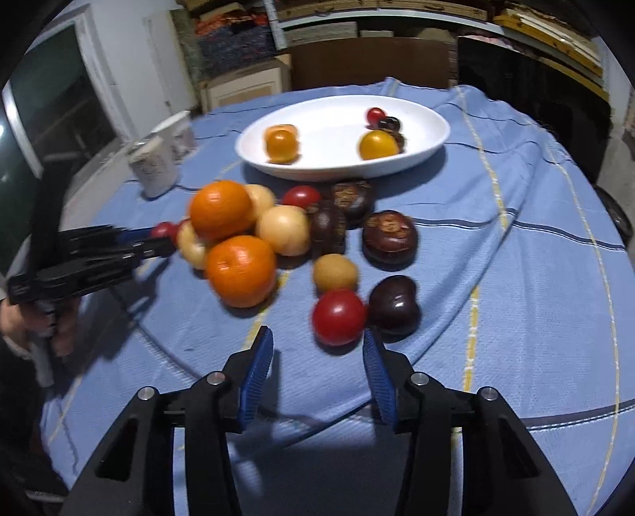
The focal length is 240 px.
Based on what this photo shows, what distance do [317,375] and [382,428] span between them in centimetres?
4.7

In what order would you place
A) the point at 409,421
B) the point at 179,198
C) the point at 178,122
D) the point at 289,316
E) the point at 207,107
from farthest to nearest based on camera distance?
the point at 207,107
the point at 178,122
the point at 179,198
the point at 289,316
the point at 409,421

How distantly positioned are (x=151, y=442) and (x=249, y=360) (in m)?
0.051

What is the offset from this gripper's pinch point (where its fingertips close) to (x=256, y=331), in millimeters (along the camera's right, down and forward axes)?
(-41, 2, 22)

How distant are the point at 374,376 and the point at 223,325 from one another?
10.9cm

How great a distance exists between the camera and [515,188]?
0.163 m

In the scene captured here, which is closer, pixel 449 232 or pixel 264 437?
pixel 264 437

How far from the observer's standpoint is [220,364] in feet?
0.459

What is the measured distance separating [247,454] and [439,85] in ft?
4.575

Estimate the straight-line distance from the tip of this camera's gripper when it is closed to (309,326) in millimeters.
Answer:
19

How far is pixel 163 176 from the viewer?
11.20 inches

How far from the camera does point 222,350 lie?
0.146 metres

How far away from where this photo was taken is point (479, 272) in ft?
0.426

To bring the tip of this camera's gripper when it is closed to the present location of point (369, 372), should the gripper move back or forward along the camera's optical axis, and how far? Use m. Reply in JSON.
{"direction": "back", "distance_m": 0.022}

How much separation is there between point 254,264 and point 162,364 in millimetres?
107

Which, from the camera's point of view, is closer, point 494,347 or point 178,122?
point 494,347

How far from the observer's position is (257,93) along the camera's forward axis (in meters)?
1.101

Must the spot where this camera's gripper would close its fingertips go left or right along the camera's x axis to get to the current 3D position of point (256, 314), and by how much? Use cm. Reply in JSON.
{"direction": "left", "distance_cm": 4.3}

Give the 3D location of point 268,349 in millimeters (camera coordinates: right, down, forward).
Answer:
(-23, 36, 107)

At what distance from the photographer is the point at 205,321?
161 mm

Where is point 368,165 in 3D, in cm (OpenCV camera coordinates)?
(3.9, -8.3, 17.8)

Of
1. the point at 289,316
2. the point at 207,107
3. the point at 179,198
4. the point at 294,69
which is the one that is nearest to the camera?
the point at 289,316

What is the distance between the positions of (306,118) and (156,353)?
36.4cm

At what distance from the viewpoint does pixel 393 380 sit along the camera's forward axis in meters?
0.076

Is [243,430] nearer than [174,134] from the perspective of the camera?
Yes

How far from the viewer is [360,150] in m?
0.205

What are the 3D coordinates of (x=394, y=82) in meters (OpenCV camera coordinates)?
(0.179, -0.445, 0.430)
